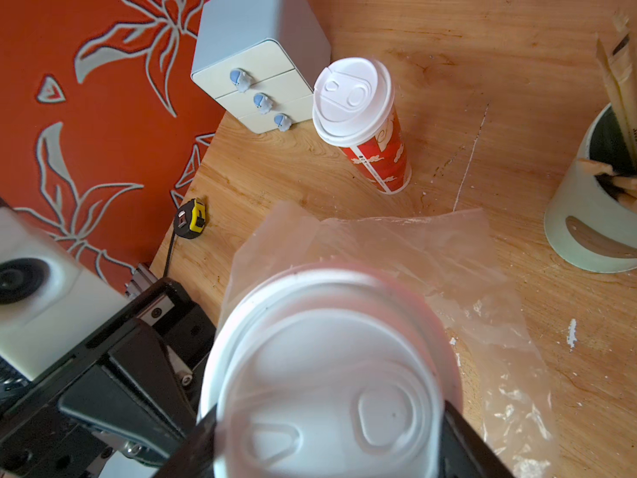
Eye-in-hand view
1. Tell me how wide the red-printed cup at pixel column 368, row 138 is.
Around 85 mm across.
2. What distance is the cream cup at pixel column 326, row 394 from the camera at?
I'd say 91 mm.
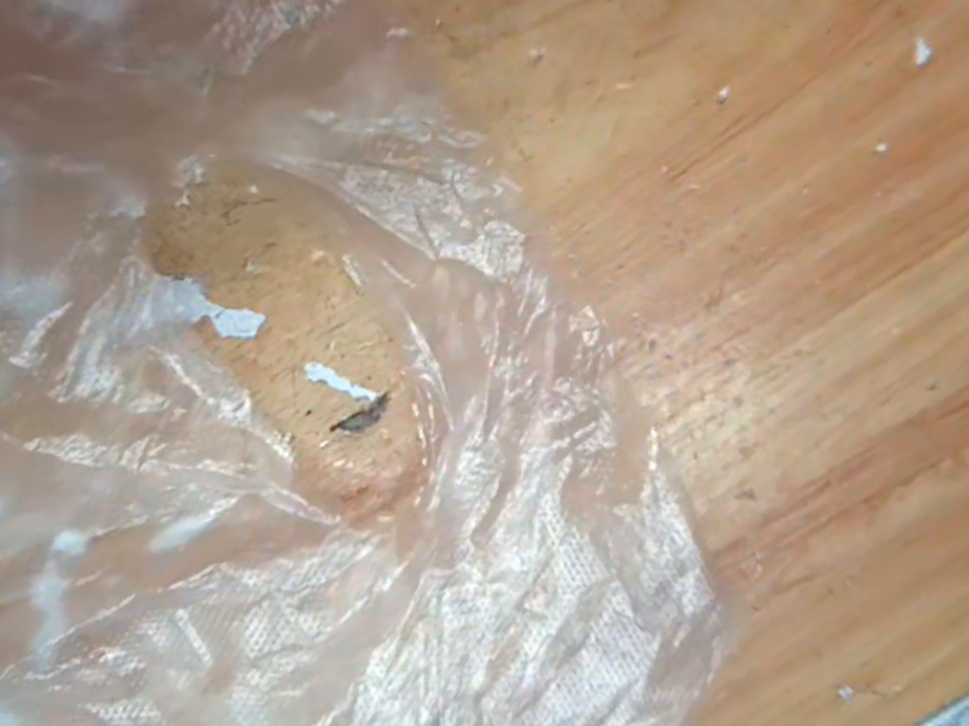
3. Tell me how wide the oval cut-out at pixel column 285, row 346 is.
Around 35 mm across.
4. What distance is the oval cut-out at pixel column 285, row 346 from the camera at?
I'd say 208 mm.
